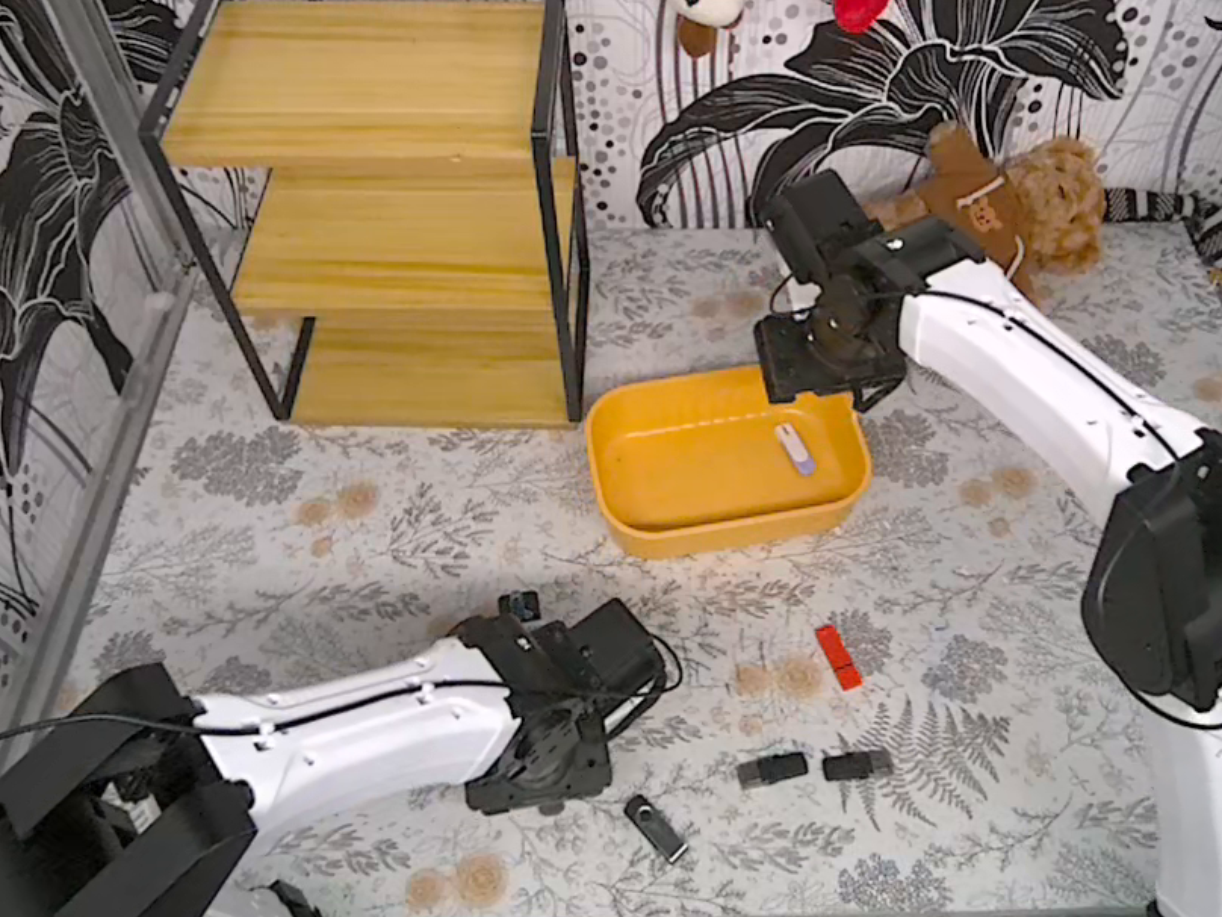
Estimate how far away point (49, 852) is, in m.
0.452
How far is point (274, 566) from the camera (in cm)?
99.6
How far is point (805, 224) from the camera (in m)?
0.764
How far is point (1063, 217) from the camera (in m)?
1.131
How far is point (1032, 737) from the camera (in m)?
0.878
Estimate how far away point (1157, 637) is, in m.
0.539
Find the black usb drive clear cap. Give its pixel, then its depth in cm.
(750, 775), 86.1 cm
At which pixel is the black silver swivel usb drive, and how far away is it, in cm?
(664, 839), 82.8 cm
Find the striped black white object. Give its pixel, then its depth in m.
(1215, 230), 1.231 m
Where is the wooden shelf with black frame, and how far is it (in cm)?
(421, 159), 80.7 cm
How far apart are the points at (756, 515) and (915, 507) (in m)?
0.158
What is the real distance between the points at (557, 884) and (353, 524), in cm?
36.5
